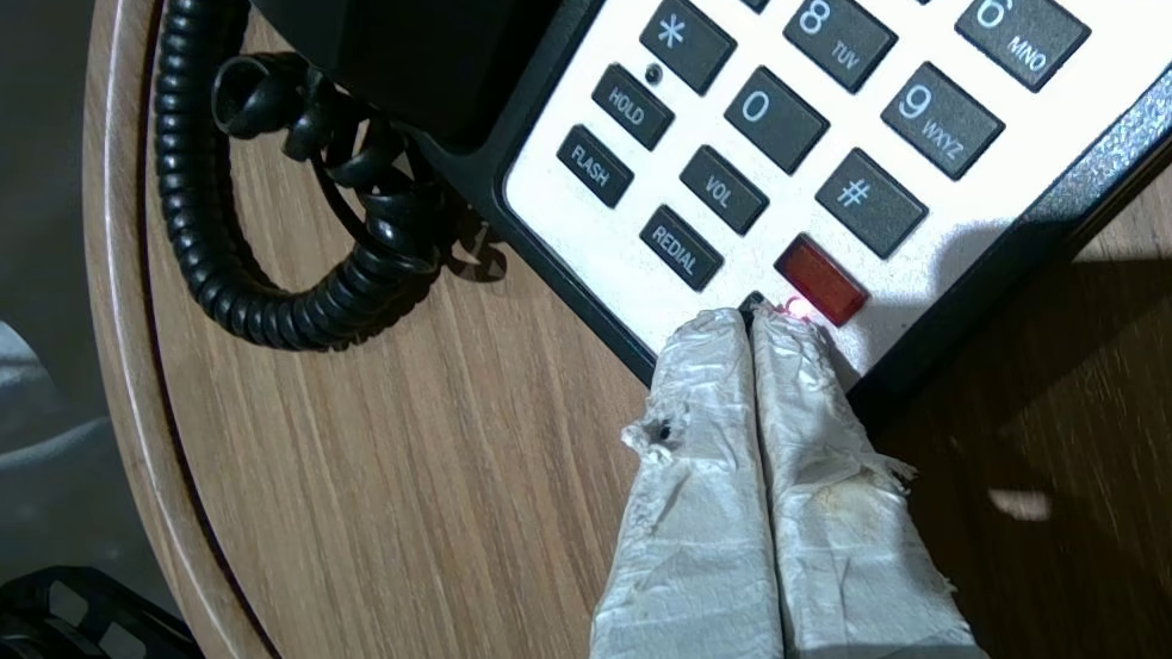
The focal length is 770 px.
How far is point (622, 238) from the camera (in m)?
0.141
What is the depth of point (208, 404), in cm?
23.6
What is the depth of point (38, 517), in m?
0.482
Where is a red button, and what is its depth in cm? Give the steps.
Location: (806, 266)
Edges: (787, 249), (854, 313)
Size in pixels = √((854 - 787)² + (313 - 249)²) = 93 px
Physical size ≈ 1.5 cm
Depth = focal length × physical size / size in pixels = 770 × 1.5 / 93 = 12.4 cm
